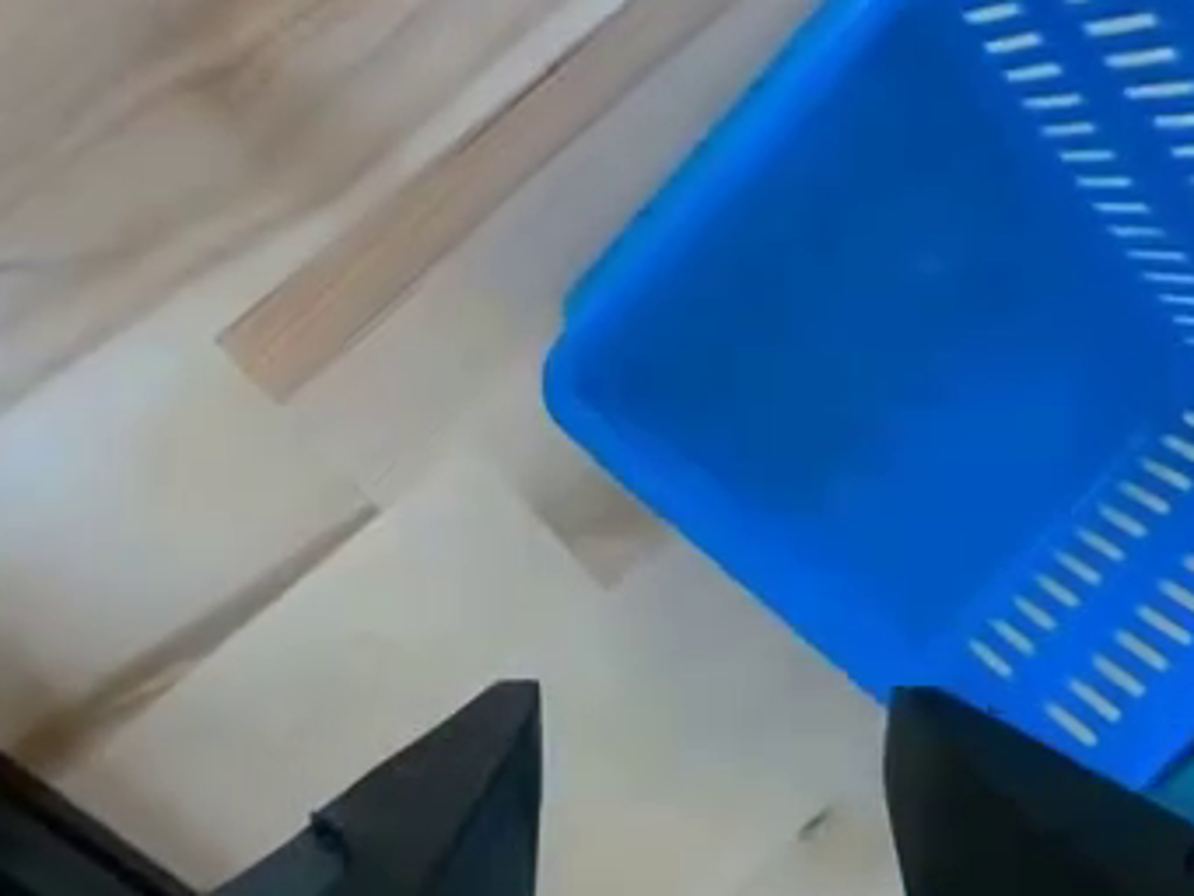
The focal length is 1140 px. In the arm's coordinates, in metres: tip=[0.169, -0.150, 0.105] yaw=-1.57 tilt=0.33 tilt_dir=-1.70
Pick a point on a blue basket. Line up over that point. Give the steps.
Blue basket: at (992, 362)
Where the gripper would land: (480, 407)
Gap right in the picture ≈ 0.111 m
Gap up in the picture ≈ 0.002 m
Picture right, in the arm's axes = (cos(yaw), sin(yaw)) = (cos(-1.57), sin(-1.57)) = (0.001, -1.000)
Picture up, in the arm's axes = (-sin(yaw), cos(yaw)) = (1.000, 0.001)
Move = gap right × picture right + gap up × picture up = 0.111 × (0.001, -1.000) + 0.002 × (1.000, 0.001) = (0.002, -0.111) m
Target = tip + move = (0.169, -0.150) + (0.002, -0.111) = (0.171, -0.261) m
Length of the move = √(0.002² + (-0.111)²) = 0.111 m
Lined up before the move (within 0.02 m)? 0.111 ≥ 0.02, so no
